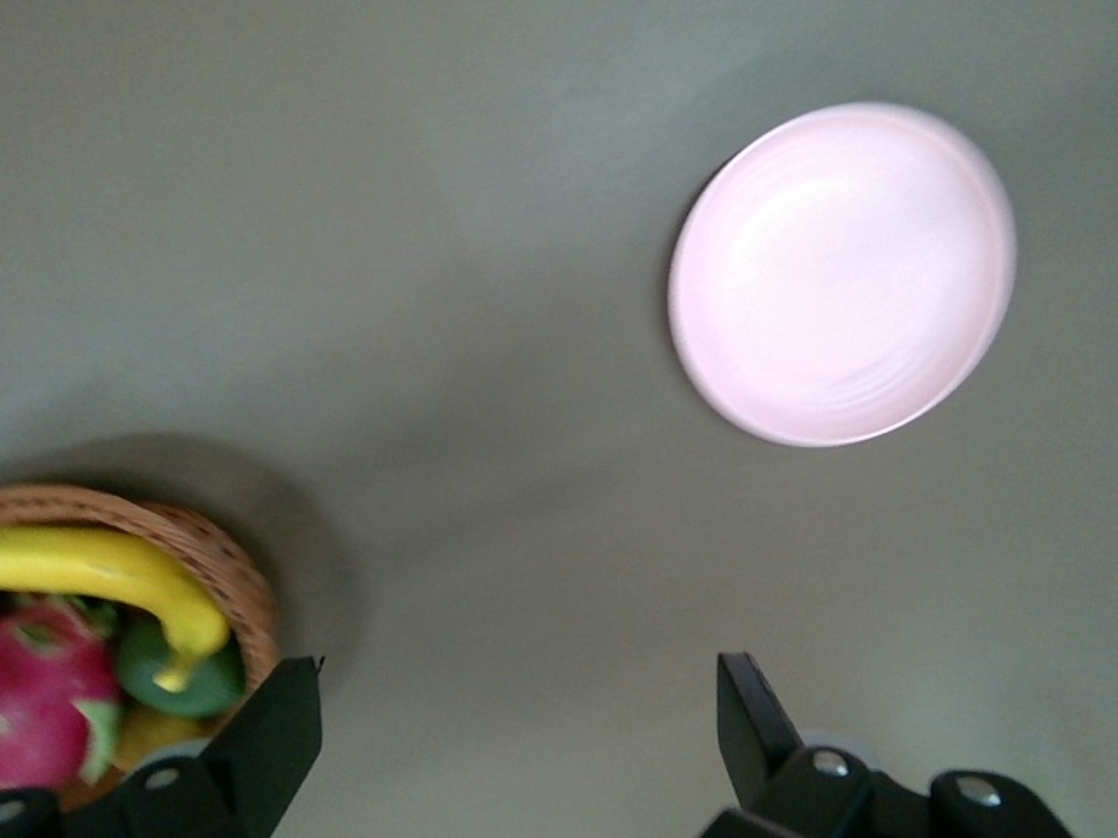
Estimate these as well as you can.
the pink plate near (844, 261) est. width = 8.1 inches
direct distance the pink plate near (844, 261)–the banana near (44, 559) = 20.5 inches
